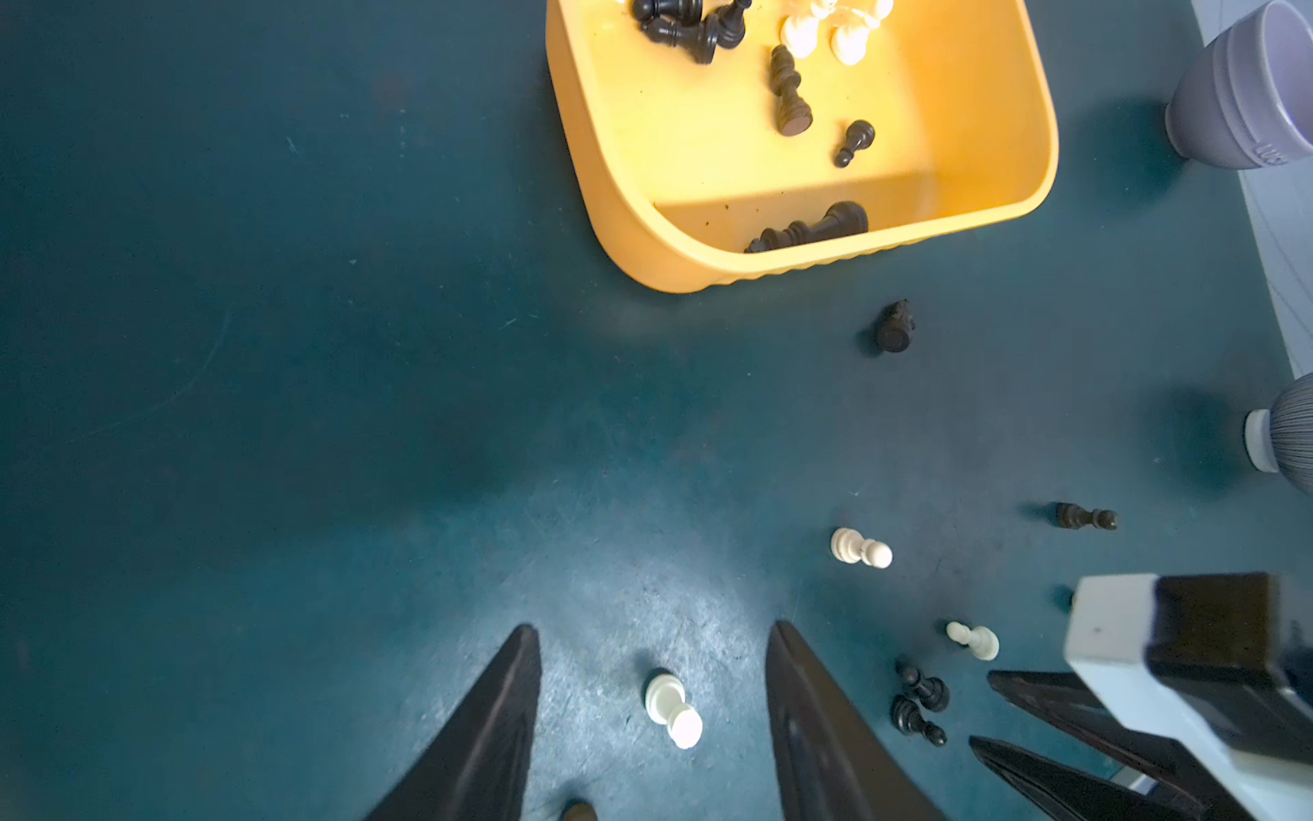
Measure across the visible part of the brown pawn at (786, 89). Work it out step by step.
Real size ≈ 4.4 cm
Opposite edges: (776, 47), (797, 134)
Apparent size = √((797 − 776)² + (134 − 47)²) = 89 px
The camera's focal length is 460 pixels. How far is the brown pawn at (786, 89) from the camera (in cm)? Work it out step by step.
Distance from the camera = focal length × real size ÷ apparent size = 460 × 4.4 ÷ 89 = 22.7 cm
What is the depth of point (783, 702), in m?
0.08
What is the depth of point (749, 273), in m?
0.16
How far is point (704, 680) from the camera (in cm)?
20.2
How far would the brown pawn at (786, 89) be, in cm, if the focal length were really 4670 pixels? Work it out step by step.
Distance from the camera = focal length × real size ÷ apparent size = 4670 × 4.4 ÷ 89 = 230.9 cm
